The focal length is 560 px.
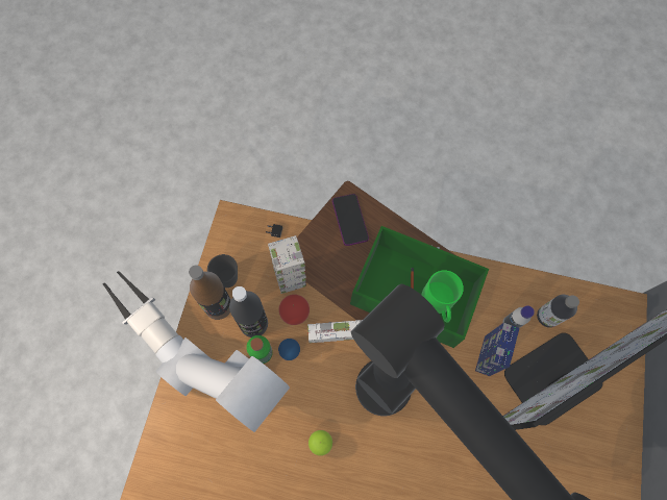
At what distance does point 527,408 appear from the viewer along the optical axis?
1.16m

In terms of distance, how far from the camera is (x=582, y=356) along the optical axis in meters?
1.48

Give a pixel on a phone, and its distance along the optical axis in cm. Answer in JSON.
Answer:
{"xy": [350, 220], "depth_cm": 160.5}

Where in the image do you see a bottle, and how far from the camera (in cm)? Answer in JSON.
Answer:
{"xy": [248, 311], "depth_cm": 129.2}

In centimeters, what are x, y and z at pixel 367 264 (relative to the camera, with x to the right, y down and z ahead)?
(8.7, 3.6, 144.2)

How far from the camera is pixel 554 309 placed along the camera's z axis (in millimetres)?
1420

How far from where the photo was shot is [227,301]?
1443 millimetres

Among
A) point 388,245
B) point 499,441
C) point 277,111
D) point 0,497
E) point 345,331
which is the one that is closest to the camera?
point 499,441

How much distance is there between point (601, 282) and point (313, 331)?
5.480 ft

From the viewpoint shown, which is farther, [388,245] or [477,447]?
[388,245]

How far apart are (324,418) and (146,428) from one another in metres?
0.45

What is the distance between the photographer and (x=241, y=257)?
1.57 m

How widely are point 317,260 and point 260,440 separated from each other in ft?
1.63

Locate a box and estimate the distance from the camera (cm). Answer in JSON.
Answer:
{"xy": [497, 349], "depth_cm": 132.7}

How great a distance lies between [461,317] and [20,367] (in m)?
1.88

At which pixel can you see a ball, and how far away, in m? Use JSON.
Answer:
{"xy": [289, 349], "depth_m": 1.425}

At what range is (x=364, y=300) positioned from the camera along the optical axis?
1.44m

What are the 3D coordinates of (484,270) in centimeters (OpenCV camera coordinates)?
(39.0, 5.3, 145.1)

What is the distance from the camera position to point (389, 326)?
90.2cm

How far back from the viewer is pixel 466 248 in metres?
2.58

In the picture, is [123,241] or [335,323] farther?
[123,241]
